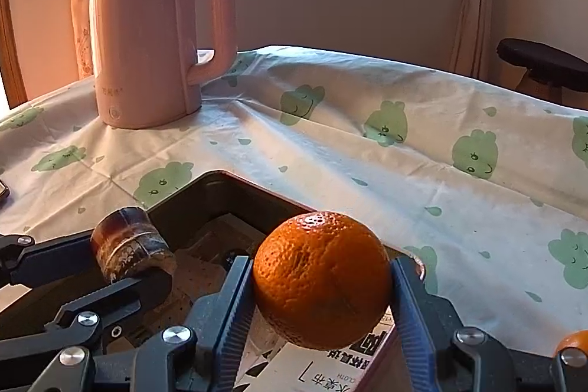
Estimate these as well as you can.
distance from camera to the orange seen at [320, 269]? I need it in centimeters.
Around 9.9 centimeters.
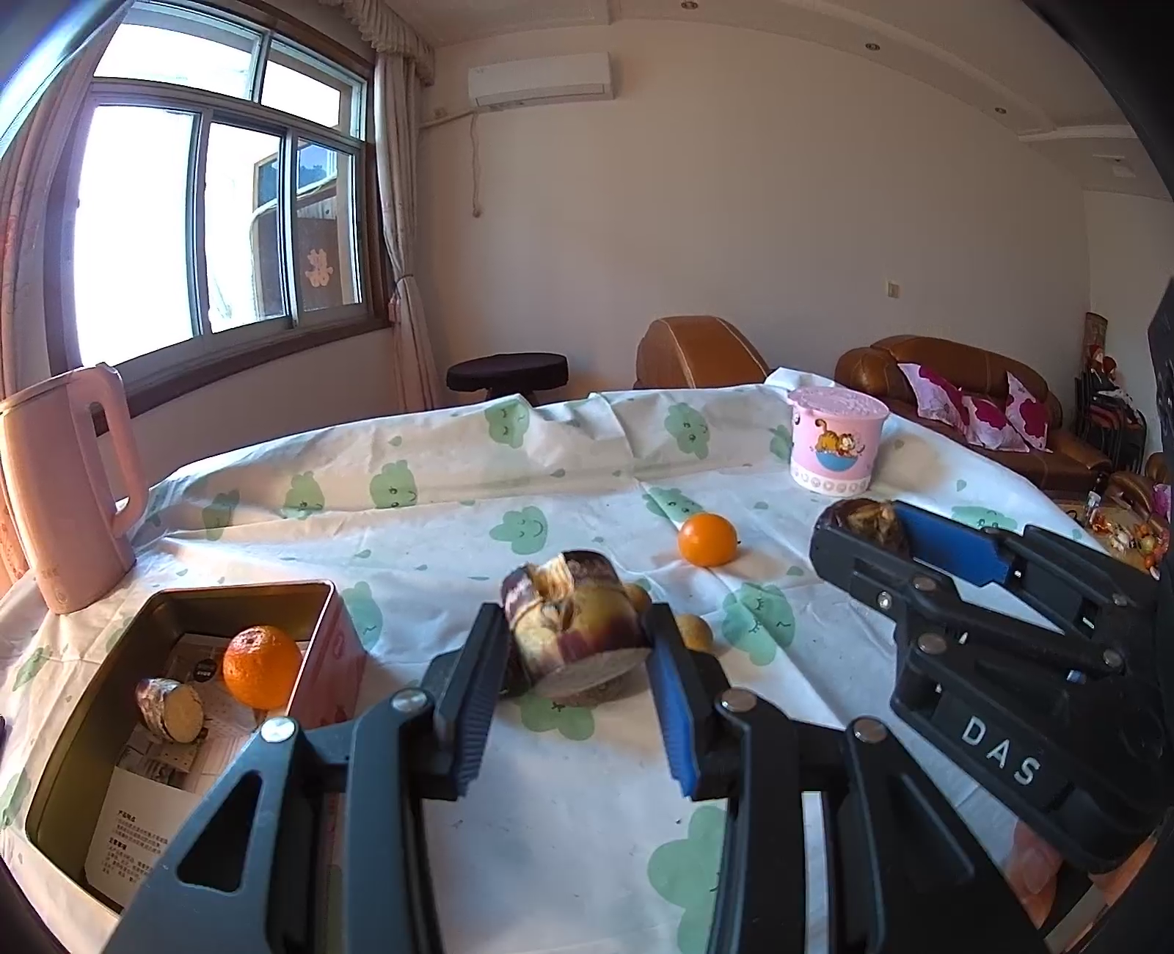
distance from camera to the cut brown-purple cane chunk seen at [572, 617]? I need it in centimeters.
Around 9.9 centimeters.
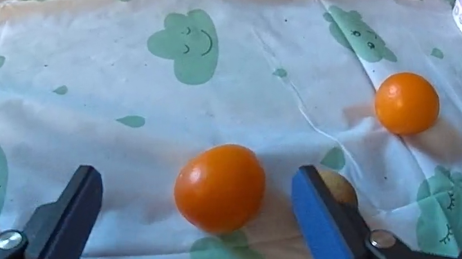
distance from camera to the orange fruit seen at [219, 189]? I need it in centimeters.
Around 12.0 centimeters.
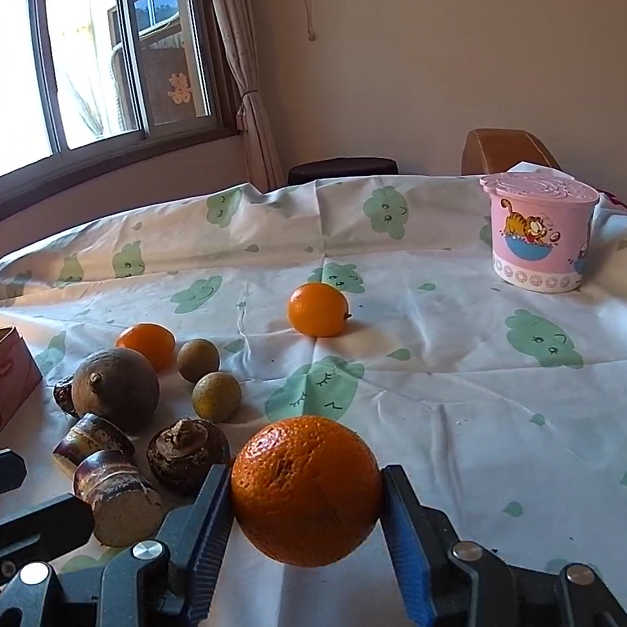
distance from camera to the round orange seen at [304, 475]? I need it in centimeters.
Around 10.0 centimeters.
